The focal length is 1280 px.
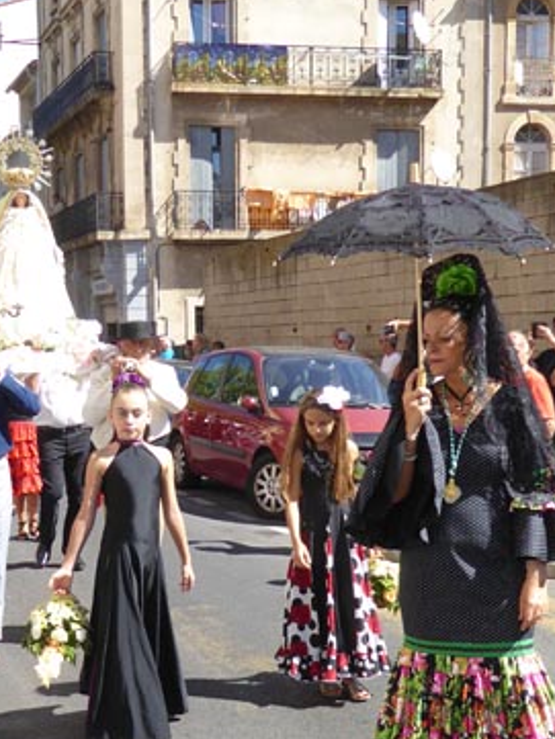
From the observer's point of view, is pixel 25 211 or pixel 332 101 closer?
pixel 25 211

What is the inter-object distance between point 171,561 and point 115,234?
26795 mm

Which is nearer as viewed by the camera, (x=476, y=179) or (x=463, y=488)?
(x=463, y=488)

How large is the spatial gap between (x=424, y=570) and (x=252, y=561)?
6.09 meters

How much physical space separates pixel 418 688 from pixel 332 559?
232cm

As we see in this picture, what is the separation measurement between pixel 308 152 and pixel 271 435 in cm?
2458

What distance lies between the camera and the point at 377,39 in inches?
1441

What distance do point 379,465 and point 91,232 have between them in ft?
109

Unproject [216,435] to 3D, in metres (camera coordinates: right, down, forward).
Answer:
(-0.66, 0.70, 13.69)

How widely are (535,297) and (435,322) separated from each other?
41.7 feet

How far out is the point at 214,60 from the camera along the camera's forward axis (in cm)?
3517

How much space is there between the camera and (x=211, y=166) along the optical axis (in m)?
35.8

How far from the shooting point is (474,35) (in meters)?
36.6

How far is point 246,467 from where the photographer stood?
42.4 feet

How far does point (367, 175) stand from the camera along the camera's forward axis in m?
36.5

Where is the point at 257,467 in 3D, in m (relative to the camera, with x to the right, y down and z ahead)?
(-0.20, 0.98, 12.73)

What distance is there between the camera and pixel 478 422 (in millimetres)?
4065

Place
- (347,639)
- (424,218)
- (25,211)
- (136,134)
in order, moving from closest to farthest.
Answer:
(347,639) < (424,218) < (25,211) < (136,134)

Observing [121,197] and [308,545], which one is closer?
[308,545]

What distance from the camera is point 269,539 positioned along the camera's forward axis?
11209 millimetres

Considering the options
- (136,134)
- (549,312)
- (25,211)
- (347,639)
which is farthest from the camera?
(136,134)

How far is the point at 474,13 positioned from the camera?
36603mm

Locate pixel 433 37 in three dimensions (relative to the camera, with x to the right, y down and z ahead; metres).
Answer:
(4.27, -9.11, 36.50)
